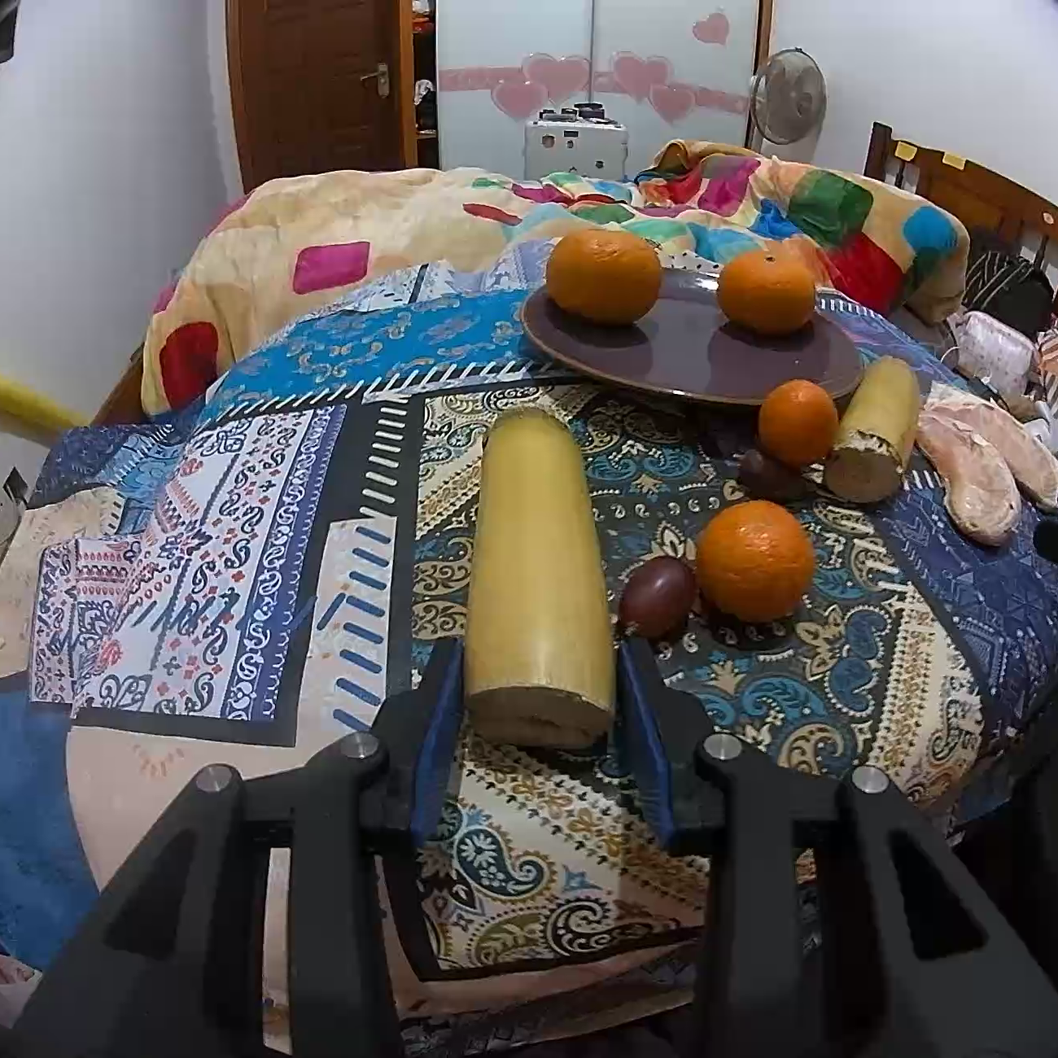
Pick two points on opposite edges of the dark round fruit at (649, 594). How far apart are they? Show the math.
Physical size ≈ 2.1 cm
Edges: (623, 587), (692, 608)
Size in pixels = √((692 − 623)² + (608 − 587)²) = 72 px
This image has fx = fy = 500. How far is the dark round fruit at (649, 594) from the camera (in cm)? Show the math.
Distance from the camera = focal length × physical size / size in pixels = 500 × 2.1 / 72 = 14.6 cm
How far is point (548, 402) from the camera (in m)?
0.226
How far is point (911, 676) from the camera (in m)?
0.119
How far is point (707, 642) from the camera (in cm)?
13.8
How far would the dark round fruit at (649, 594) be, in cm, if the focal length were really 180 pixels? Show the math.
Distance from the camera = focal length × physical size / size in pixels = 180 × 2.1 / 72 = 5.2 cm
